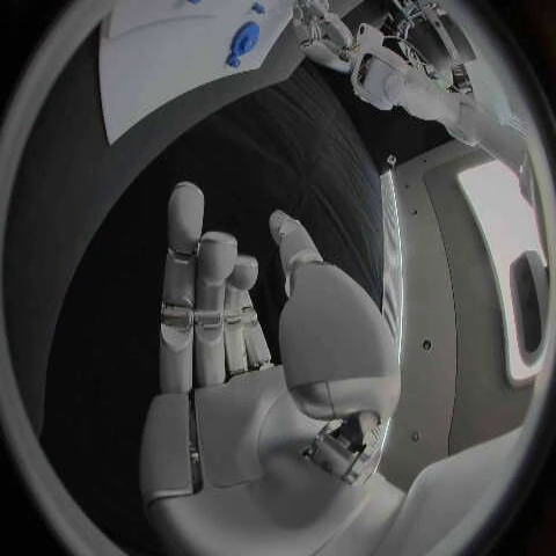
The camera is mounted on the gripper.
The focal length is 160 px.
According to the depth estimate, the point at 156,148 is 204 millimetres from the camera.
